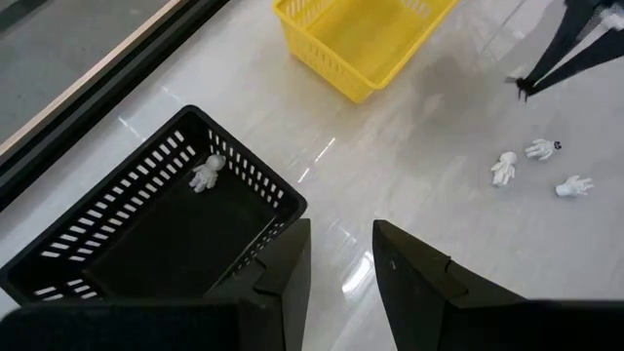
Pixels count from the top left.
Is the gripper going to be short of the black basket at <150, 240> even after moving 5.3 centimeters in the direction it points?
yes
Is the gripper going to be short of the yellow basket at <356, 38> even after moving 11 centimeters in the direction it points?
yes
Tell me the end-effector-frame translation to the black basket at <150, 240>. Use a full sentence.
The hand-frame displacement from the fingertips to the black basket at <150, 240> is 13.8 centimeters left, 7.3 centimeters down and 11.7 centimeters forward.
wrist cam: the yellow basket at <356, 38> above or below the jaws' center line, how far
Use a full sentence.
The vertical component of the yellow basket at <356, 38>'s offset from the gripper axis, in the wrist image, is 8.0 centimeters up.
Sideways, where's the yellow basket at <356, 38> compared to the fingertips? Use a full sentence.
The left/right displacement of the yellow basket at <356, 38> relative to the tool tip is 3.1 centimeters right.
